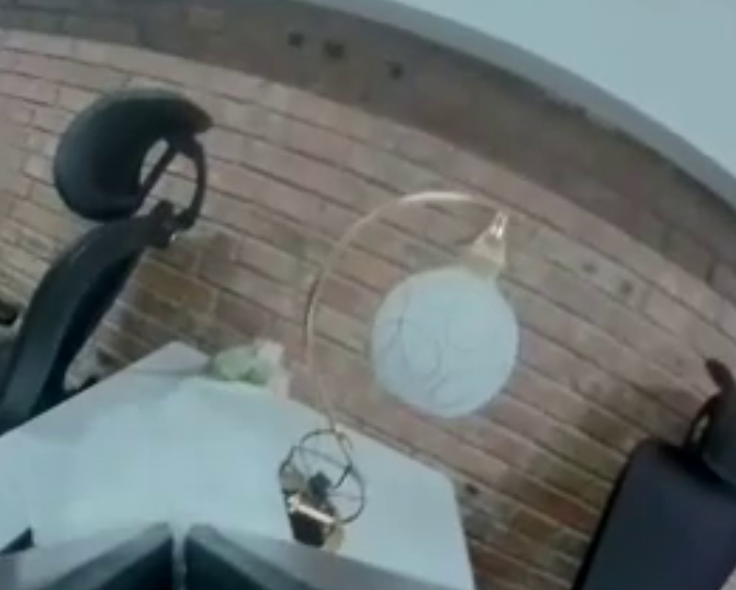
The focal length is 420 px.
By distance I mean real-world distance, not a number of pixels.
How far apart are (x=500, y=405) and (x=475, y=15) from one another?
25.76 inches

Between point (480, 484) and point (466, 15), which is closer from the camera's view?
point (466, 15)

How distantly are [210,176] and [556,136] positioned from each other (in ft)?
2.086

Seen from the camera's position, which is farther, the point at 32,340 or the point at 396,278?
the point at 396,278

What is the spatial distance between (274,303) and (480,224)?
15.73 inches

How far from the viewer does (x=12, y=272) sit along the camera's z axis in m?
0.781

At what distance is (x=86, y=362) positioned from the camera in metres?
0.816

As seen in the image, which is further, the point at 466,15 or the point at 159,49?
the point at 159,49

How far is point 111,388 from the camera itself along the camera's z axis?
1.705ft

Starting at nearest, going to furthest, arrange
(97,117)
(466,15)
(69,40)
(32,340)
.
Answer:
(32,340) < (97,117) < (466,15) < (69,40)

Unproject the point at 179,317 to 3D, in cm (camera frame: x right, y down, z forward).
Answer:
(-37.8, 4.6, 80.8)

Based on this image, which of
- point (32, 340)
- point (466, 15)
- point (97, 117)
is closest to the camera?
point (32, 340)

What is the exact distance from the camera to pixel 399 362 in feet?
1.268

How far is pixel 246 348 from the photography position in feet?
2.357

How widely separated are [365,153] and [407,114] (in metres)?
0.102

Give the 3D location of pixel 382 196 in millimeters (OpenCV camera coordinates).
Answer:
(29, -175, 786)

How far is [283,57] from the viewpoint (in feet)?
2.433

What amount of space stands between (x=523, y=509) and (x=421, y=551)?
1.315ft

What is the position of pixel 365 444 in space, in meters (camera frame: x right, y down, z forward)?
(0.005, 0.274, 0.790)

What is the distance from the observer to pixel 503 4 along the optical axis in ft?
2.010

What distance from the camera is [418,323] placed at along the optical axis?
1.248 ft

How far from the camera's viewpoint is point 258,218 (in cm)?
78.6

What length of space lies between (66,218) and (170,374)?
18.69 inches
